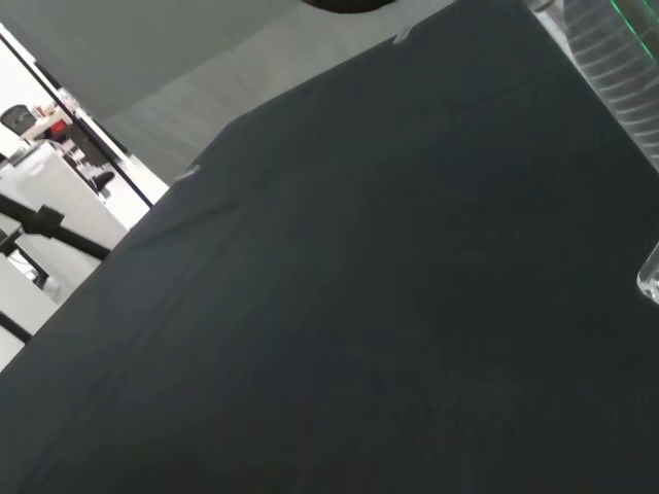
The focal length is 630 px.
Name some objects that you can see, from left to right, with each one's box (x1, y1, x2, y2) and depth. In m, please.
- black office chair: [0, 105, 37, 136], 3.391 m
- white desk: [20, 100, 79, 140], 3.435 m

